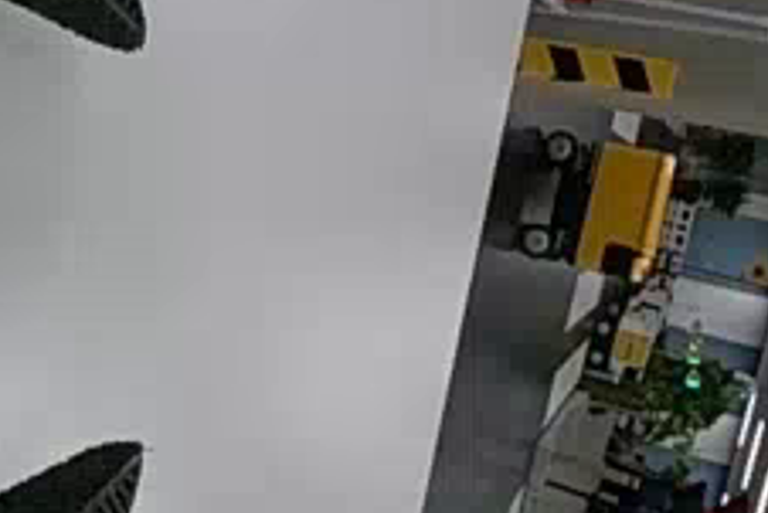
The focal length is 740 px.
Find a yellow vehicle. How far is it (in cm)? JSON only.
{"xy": [599, 236], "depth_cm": 407.8}
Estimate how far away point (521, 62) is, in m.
2.151
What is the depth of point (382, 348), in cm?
46.5
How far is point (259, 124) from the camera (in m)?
0.290
